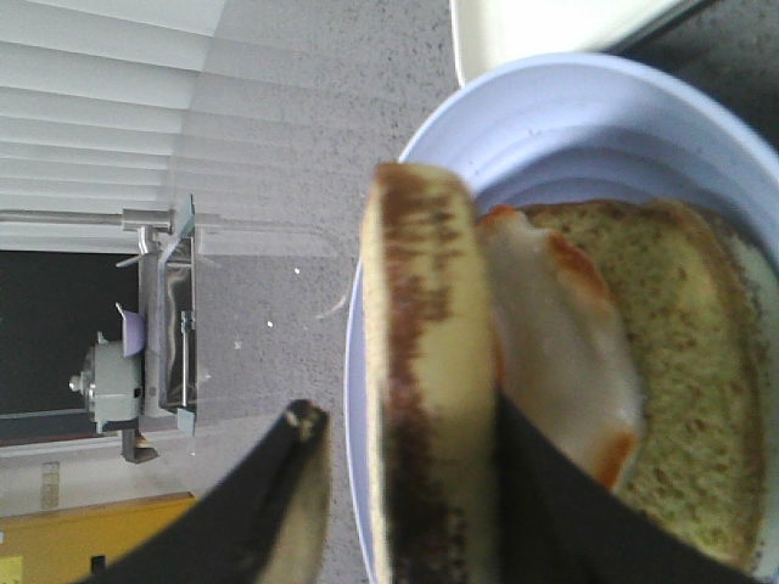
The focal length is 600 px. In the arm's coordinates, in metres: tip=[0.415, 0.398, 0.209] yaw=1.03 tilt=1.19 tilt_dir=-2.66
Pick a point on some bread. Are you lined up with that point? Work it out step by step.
Bread: at (426, 288)
Spot straight below the gripper: (588, 428)
Gap right in the image ≈ 0.021 m, ignoring height (the point only appears left of the landing spot because of the viewpoint)
Gap up in the image ≈ 0.027 m
Image right, in the arm's axes = (cos(yaw), sin(yaw)) = (cos(1.03), sin(1.03)) = (0.515, 0.857)
Image up, in the arm's axes = (-sin(yaw), cos(yaw)) = (-0.857, 0.515)
Move = gap right * image right + gap up * image up = 0.021 * (0.515, 0.857) + 0.027 * (-0.857, 0.515) = (-0.012, 0.032) m
New position = tip + move = (0.415, 0.398) + (-0.012, 0.032) = (0.403, 0.430) m
Distance to move = sqrt((-0.012)^2 + 0.032^2) = 0.034 m
Lined up (within 0.02 m)? 0.034 >= 0.02, so no
